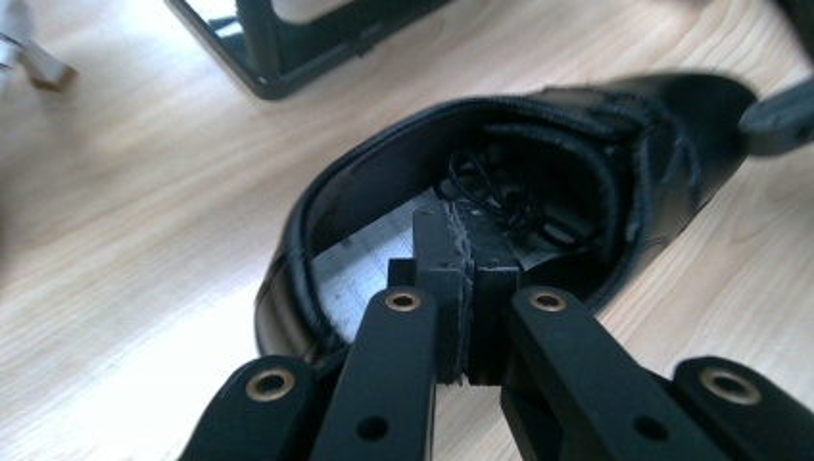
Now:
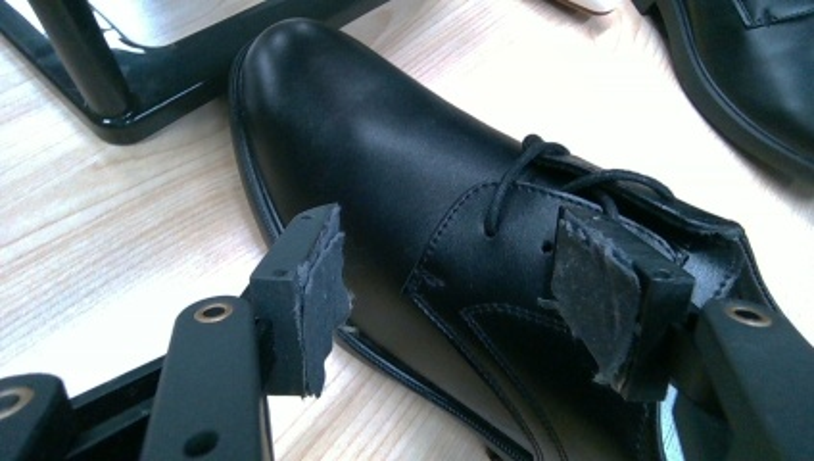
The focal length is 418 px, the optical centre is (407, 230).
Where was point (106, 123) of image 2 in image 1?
[261, 82]
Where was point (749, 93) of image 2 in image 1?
out of view
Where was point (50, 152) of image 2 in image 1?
[222, 105]
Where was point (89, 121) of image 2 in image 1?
[249, 81]
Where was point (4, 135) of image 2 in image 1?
[192, 91]
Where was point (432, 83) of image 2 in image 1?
[529, 54]
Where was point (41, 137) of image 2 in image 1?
[215, 93]
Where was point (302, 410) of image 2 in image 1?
hidden
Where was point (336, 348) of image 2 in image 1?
hidden
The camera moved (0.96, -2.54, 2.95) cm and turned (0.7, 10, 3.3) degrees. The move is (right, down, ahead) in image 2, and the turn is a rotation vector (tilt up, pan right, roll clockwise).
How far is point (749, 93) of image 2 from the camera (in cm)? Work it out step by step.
Match in image 1: out of view, so can't triangulate
Estimated depth ≈ 30.8 cm
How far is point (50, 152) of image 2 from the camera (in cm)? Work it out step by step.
Match in image 1: (222, 105)
Lens distortion: small
Without the rotation = (222, 105) rotated by (-0.7, -10, -3.3) degrees = (120, 112)
Parallax in x = 120 - 50 = 70 px
Pixels from centre = 120 - 407 = -287 px
Depth = (focal length × move right - pixels from centre × move ahead) / parallax = (418 × 0.96 - (-287) × 2.95) / 70 = (401.28 - (-846.65)) / 70 = 1247.93 / 70 = 17.8 cm
